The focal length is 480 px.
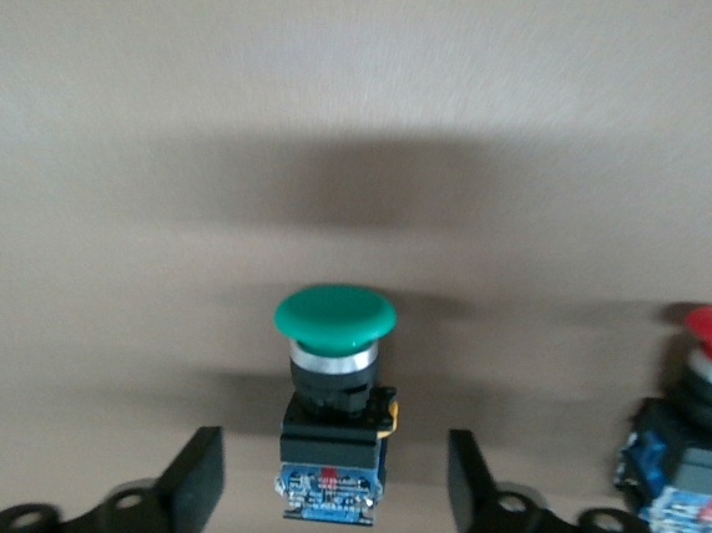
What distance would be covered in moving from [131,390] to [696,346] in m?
0.215

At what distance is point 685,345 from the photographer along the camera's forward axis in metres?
0.164

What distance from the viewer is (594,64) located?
14.7 cm

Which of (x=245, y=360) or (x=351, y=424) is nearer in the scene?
(x=351, y=424)

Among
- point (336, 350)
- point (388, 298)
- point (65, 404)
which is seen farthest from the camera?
point (65, 404)

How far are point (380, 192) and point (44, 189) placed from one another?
0.124 m

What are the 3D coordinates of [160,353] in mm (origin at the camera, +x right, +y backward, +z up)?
(-77, -192, -34)

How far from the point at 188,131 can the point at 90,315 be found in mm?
84

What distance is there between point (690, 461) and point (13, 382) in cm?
25.5

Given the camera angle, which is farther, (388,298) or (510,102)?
(388,298)

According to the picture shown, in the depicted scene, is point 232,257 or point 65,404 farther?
point 65,404

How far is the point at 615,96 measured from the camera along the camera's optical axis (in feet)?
0.486

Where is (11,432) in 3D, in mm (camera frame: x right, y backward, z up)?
(-149, -211, -72)

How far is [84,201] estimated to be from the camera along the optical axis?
0.180m

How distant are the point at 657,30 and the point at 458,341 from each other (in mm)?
117

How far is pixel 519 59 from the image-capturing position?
149 millimetres

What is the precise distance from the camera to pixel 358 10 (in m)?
0.152

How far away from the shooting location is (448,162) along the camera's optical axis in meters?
0.160

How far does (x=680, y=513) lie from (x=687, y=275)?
78 millimetres

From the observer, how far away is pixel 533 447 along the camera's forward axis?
0.596 ft

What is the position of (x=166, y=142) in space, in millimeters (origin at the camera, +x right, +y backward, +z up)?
(-66, -170, 43)

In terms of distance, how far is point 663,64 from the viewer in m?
0.144

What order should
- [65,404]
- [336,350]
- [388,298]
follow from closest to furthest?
[336,350]
[388,298]
[65,404]
